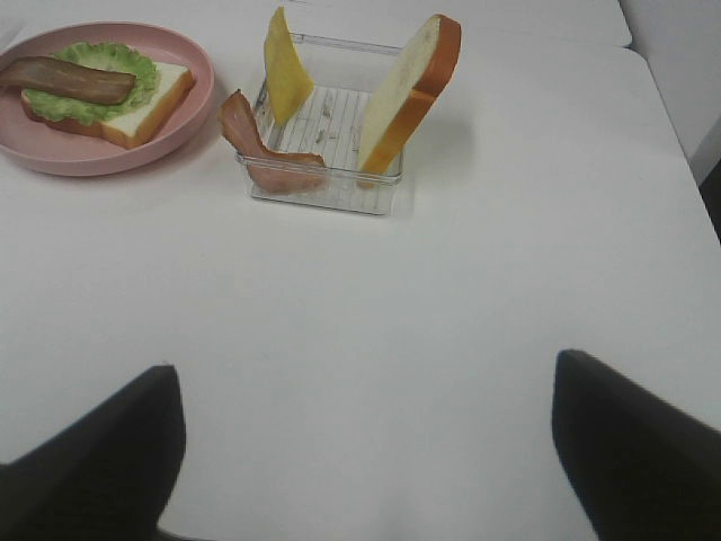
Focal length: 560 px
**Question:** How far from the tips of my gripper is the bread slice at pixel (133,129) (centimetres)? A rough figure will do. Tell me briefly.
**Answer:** Around 43 cm, I'd say.

